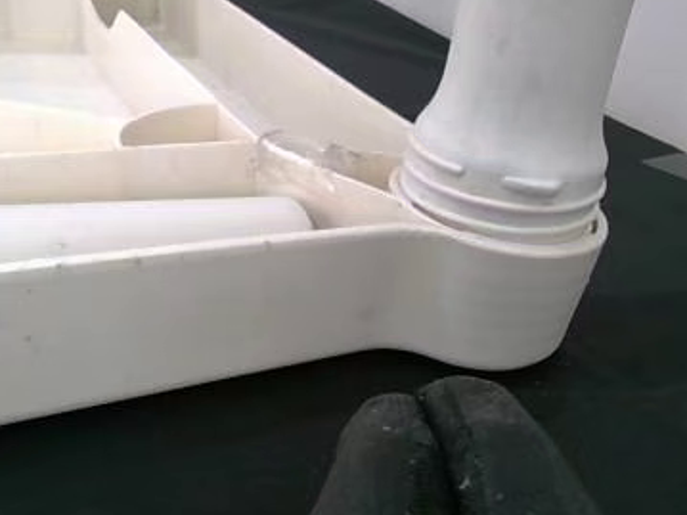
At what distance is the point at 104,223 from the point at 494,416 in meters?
0.12

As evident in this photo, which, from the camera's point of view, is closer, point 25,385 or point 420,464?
point 420,464

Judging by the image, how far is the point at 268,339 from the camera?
0.618ft

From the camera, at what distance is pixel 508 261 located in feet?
0.61

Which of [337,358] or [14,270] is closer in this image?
[14,270]

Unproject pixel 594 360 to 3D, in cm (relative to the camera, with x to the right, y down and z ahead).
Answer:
(7.2, 3.0, 22.0)

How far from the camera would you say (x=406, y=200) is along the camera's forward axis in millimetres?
193

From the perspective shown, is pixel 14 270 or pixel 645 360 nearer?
pixel 14 270

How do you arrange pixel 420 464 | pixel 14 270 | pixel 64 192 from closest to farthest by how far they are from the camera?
pixel 420 464 → pixel 14 270 → pixel 64 192

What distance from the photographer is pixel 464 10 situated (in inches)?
7.05

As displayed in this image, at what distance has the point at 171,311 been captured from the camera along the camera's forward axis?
169 millimetres

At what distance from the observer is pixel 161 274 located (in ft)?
0.53

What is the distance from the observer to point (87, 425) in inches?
6.90

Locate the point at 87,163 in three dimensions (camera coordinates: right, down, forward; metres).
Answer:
(-0.063, -0.023, 0.200)

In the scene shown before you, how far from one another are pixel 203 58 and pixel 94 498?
0.858ft

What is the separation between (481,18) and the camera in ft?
0.57

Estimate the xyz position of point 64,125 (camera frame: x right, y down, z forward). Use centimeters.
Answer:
(-7.7, -3.6, 22.4)

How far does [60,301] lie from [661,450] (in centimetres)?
14.6

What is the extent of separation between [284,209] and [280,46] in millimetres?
127

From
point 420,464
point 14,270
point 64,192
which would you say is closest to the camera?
point 420,464

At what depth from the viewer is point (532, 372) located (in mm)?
212

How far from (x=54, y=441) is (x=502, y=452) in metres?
0.13

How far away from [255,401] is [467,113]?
3.35 inches
